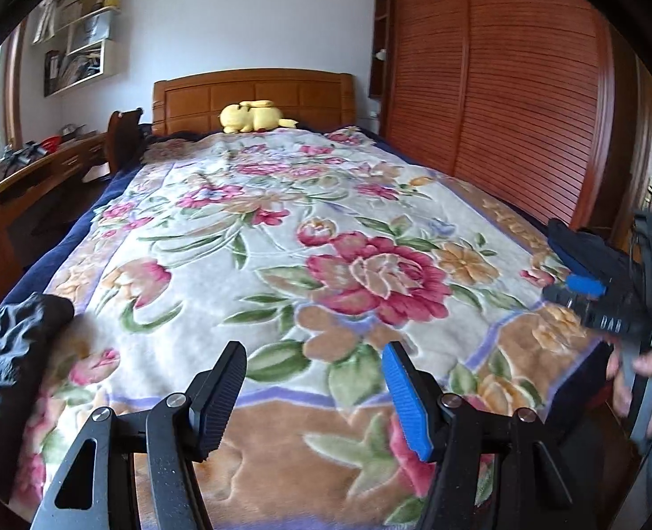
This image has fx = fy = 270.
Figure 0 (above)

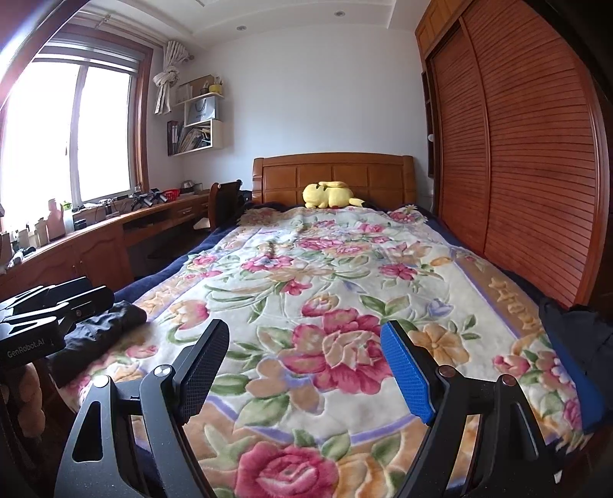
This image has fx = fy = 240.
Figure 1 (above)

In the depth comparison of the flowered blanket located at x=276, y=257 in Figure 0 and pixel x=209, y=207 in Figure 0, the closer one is the flowered blanket located at x=276, y=257 in Figure 0.
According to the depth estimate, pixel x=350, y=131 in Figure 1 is one hundred eighty-four centimetres from the camera.
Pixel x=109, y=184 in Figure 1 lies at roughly one hundred forty-one centimetres from the camera.
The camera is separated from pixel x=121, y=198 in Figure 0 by seventy-four centimetres.
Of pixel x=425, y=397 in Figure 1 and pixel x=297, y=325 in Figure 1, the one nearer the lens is pixel x=425, y=397 in Figure 1.
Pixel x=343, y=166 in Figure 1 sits one hundred eighty-seven centimetres from the camera.
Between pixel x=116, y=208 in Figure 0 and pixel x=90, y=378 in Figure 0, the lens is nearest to pixel x=90, y=378 in Figure 0.
